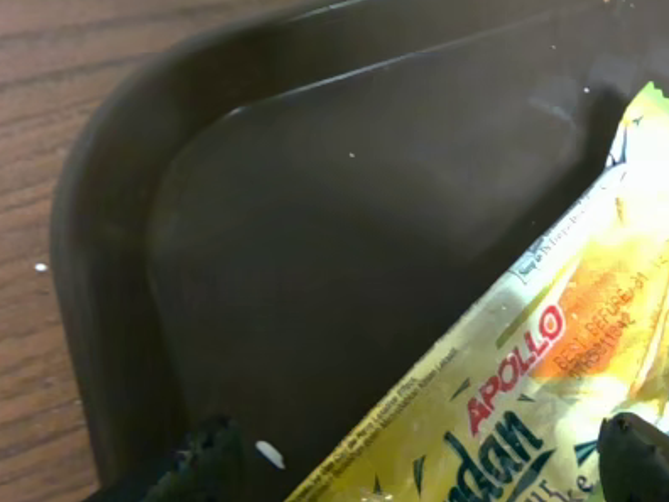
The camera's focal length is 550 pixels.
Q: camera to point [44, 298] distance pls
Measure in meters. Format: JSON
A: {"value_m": 0.138}
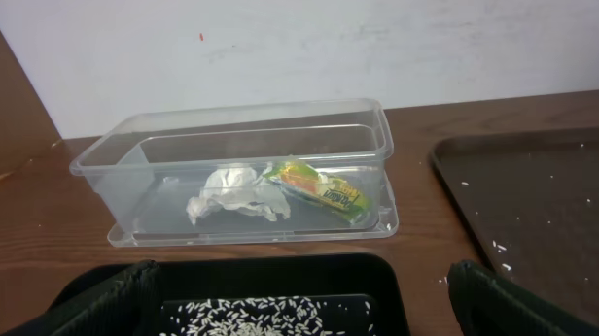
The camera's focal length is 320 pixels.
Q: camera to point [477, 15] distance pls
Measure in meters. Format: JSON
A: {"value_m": 0.513}
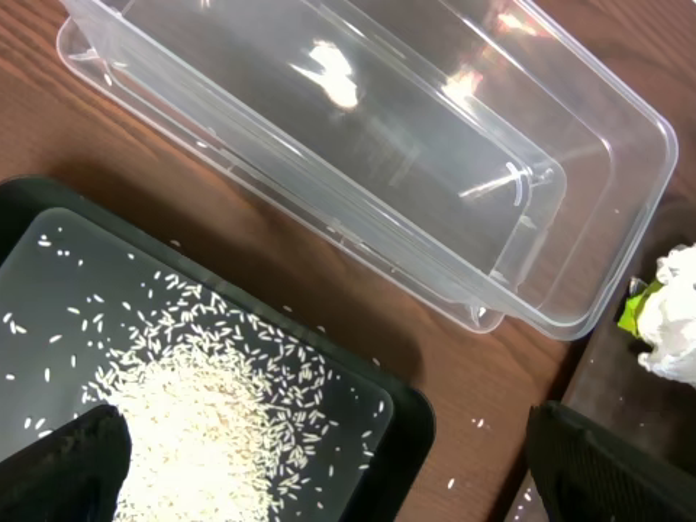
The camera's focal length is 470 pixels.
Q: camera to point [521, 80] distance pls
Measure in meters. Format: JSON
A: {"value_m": 0.273}
